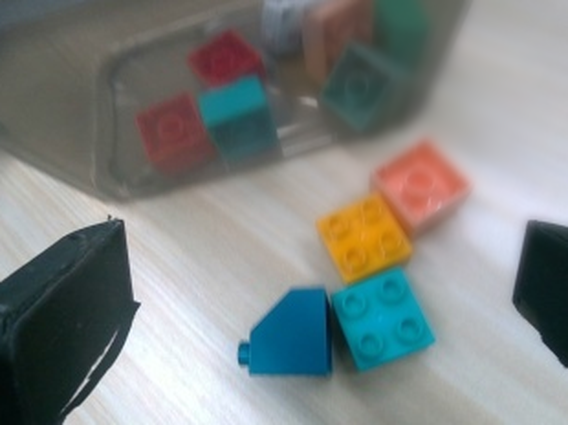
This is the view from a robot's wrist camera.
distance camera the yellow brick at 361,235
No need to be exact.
172 millimeters

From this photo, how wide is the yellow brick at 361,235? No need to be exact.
33 millimeters

